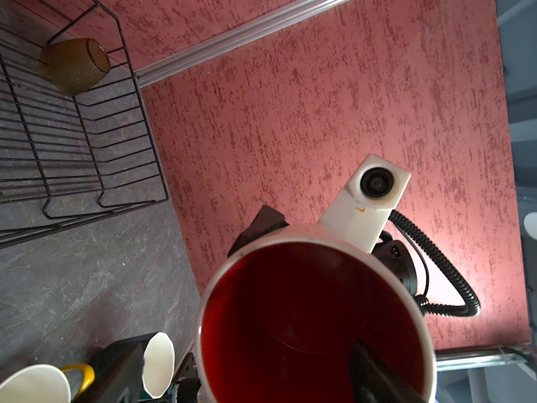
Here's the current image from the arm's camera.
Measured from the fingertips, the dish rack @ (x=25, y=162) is 434 millimetres away.
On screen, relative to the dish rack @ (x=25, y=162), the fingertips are lower.
